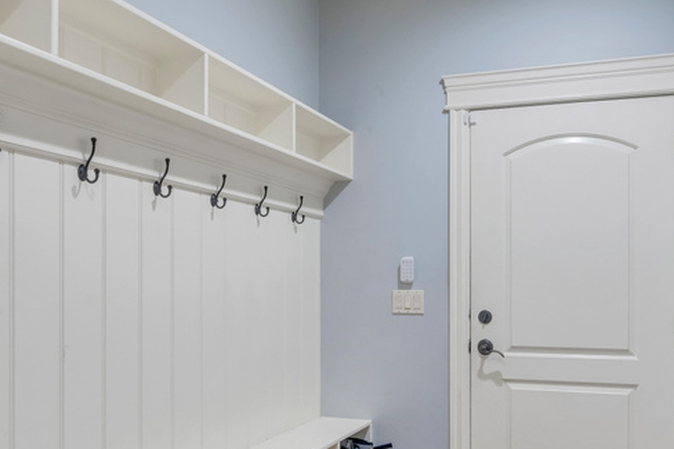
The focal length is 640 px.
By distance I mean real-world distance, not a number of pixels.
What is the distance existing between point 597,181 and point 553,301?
1.78ft

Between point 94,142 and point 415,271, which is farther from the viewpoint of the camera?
point 415,271

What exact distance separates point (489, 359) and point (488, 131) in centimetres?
101

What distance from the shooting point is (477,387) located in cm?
274

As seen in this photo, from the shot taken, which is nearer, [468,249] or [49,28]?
[49,28]

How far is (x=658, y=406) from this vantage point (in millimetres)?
2431

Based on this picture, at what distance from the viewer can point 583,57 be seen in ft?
8.92

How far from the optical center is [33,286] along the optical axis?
1.67 m

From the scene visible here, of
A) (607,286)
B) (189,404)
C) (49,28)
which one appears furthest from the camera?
(607,286)

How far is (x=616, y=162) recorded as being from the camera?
2.60 meters

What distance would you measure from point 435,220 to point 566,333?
0.77 m

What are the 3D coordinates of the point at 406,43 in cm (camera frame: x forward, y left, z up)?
(304, -34, 82)

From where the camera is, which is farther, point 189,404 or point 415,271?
point 415,271

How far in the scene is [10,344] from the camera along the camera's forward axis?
1598 mm

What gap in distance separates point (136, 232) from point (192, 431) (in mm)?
681

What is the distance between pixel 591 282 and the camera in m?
2.59

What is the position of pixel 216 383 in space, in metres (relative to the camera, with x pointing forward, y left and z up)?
(2.27, 0.41, -0.57)

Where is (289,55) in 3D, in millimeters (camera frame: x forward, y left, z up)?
(2980, 188, 725)

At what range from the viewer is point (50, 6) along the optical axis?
1.58 metres

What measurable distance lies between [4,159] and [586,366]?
2177 millimetres

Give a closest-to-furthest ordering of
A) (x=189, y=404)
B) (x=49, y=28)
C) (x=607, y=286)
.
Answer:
1. (x=49, y=28)
2. (x=189, y=404)
3. (x=607, y=286)

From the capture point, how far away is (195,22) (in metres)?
2.40

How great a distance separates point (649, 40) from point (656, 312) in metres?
1.13
